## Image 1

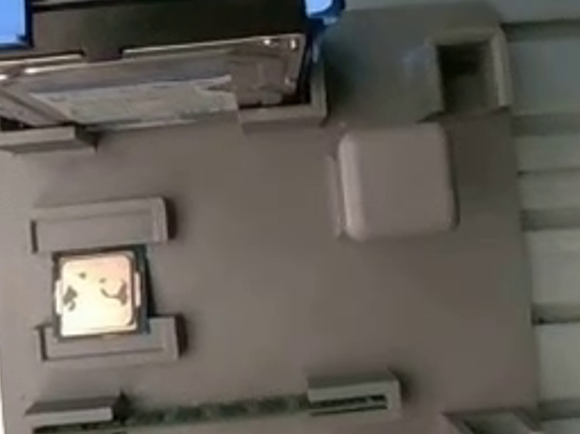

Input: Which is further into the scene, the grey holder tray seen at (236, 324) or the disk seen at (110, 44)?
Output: The grey holder tray
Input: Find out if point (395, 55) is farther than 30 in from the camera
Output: No
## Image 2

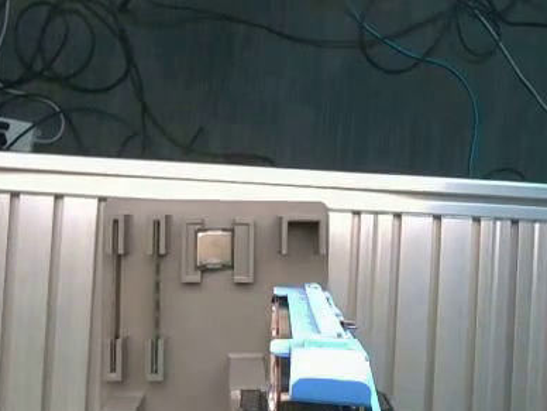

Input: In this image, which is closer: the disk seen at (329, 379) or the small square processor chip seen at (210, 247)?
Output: The disk
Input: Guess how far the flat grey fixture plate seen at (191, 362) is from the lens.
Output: 20.2 in
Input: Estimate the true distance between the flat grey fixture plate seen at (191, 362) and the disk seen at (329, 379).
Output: 16.6 in
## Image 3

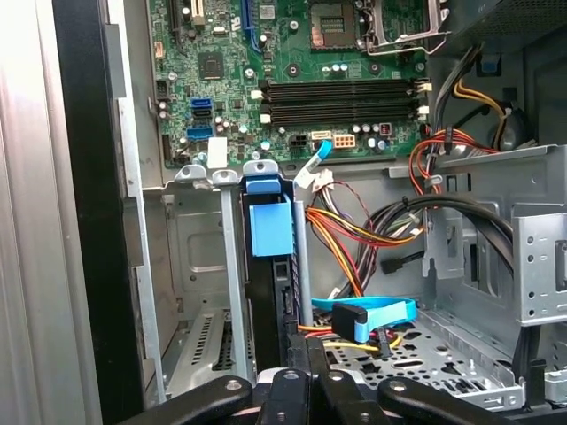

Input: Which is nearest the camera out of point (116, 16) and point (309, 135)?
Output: Point (116, 16)
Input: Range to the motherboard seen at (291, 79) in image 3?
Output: 12.4 in
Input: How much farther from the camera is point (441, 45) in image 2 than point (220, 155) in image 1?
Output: 41.1 in
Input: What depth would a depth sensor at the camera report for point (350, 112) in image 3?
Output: 12.5 in
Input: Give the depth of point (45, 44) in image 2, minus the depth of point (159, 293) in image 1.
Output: 39.0 in
